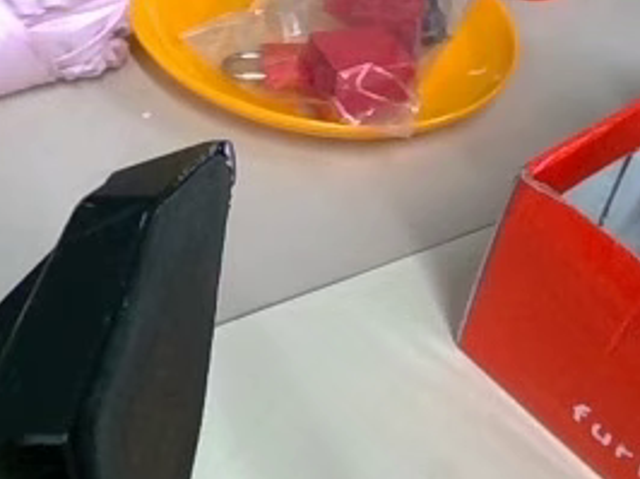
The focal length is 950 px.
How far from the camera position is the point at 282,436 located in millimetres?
292

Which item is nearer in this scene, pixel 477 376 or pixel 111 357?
pixel 111 357

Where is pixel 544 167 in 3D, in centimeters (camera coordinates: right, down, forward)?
(6.4, -2.1, 26.6)

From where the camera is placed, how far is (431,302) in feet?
1.10

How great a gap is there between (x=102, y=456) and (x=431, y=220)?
1.019ft

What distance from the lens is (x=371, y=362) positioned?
31.5 cm

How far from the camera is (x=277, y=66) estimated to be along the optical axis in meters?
0.40

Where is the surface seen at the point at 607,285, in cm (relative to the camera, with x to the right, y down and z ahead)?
(7.7, 1.2, 25.0)

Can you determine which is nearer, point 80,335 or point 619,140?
point 80,335

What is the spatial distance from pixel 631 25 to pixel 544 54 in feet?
0.25

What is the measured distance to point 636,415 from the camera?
26.4cm

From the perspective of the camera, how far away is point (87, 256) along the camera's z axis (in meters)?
0.08

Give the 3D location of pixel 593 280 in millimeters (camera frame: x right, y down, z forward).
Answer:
(74, 11, 253)

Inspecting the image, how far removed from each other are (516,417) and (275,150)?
14.9 cm

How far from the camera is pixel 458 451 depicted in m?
0.29

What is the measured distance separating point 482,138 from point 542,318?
0.496ft

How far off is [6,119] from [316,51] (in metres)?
0.12

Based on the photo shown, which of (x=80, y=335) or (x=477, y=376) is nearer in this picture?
(x=80, y=335)

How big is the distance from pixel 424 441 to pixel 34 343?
9.42 inches

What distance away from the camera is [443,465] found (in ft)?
0.96

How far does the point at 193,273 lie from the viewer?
0.292 feet
